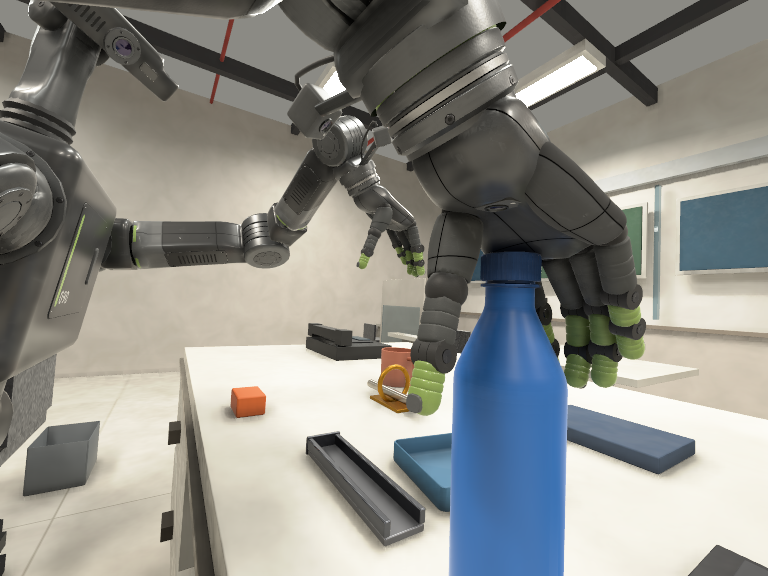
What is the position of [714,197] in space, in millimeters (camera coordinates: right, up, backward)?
(3111, 852, -3134)

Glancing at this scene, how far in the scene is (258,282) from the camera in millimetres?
4620

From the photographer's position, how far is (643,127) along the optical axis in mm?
3791

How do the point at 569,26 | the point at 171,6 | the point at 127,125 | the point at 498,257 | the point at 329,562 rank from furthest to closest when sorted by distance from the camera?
the point at 127,125 → the point at 569,26 → the point at 329,562 → the point at 498,257 → the point at 171,6

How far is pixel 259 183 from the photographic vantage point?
4.640m

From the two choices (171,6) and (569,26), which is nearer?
(171,6)

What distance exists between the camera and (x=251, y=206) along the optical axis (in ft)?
15.028

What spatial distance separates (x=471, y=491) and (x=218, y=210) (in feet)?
15.955

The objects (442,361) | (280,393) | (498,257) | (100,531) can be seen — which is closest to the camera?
(442,361)

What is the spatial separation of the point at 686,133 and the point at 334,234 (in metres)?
4.372

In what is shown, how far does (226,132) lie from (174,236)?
4586mm

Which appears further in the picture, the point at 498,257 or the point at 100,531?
the point at 100,531

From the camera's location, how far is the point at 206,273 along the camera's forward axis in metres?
4.280

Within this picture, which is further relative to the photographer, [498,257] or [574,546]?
[574,546]

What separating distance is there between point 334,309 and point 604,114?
14.616ft

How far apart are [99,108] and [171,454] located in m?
3.962

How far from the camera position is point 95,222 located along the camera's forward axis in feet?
1.455

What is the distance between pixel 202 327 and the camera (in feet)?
13.945

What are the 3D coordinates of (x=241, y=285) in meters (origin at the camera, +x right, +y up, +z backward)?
(-1.927, 0.034, -4.502)

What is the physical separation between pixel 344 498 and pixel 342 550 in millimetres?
84

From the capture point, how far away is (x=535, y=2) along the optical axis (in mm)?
2569

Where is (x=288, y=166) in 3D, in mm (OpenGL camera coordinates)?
(-1393, 1773, -4858)

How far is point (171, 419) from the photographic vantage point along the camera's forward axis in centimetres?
255.2
